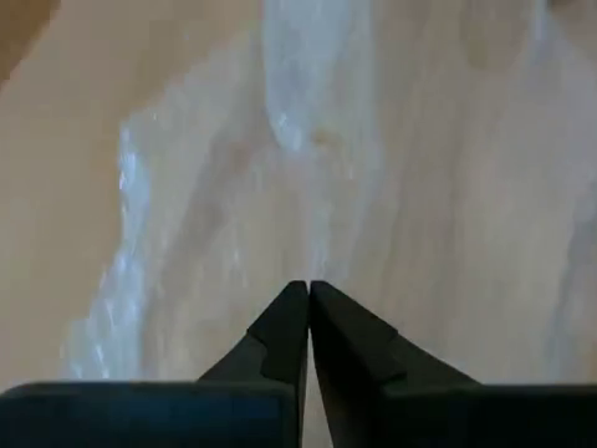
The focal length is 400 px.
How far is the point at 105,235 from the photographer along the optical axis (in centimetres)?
16.2

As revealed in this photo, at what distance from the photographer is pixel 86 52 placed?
18.2 centimetres

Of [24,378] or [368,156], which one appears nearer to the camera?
[24,378]

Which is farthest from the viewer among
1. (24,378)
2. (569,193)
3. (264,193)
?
(569,193)

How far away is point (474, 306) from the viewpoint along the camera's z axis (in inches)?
8.11

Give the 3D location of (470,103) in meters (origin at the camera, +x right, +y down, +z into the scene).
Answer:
(0.102, -0.072, 0.247)

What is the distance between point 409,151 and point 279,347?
178mm

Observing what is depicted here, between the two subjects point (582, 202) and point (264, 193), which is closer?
point (264, 193)

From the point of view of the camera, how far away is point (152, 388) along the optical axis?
34 mm

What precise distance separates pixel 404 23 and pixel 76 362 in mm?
253

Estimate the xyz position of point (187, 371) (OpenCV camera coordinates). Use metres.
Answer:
(-0.044, 0.059, 0.157)

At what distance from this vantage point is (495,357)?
0.660ft

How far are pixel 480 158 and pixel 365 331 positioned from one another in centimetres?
19.3

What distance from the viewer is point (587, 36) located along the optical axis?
301 millimetres

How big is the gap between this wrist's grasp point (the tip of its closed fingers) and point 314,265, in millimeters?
77

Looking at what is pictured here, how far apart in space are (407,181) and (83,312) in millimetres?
165

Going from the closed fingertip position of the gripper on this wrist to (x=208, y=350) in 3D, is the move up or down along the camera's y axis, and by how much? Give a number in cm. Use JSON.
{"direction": "down", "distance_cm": 3.1}

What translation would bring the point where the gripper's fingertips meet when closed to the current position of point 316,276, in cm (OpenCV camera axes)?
(0.5, 0.4, 7.6)

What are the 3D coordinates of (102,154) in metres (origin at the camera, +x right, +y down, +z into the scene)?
(-0.086, -0.030, 0.171)

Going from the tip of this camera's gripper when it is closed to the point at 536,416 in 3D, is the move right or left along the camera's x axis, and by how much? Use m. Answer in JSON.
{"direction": "right", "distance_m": 0.018}

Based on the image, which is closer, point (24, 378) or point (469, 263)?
point (24, 378)

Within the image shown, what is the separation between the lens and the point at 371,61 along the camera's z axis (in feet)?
0.765

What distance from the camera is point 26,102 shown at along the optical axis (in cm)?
16.7

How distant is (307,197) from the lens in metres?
0.196

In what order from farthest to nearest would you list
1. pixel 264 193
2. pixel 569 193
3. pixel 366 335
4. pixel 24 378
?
pixel 569 193, pixel 264 193, pixel 24 378, pixel 366 335

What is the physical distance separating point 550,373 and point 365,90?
0.574 feet

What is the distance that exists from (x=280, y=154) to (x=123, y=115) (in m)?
0.075
